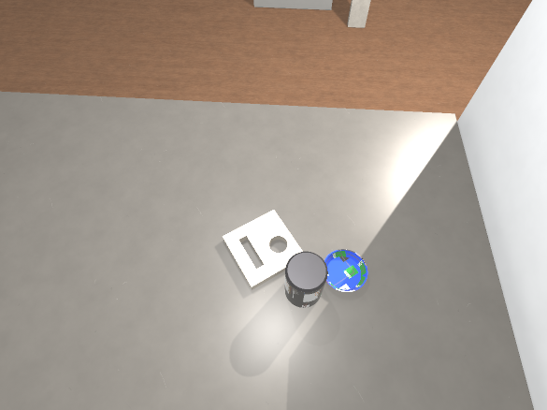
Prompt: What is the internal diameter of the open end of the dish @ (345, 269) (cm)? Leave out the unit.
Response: 9

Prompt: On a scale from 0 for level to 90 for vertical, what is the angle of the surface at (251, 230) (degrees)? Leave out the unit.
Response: 0

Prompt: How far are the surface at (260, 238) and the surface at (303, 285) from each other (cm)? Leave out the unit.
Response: 18

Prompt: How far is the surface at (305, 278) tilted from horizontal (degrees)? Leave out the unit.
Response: 0

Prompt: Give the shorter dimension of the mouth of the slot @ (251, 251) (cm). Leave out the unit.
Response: 2

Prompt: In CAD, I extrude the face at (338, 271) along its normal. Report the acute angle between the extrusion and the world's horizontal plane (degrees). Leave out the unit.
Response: 90

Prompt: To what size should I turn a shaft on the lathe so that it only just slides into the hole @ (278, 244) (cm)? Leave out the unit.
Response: 4

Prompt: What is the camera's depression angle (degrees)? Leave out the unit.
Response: 59

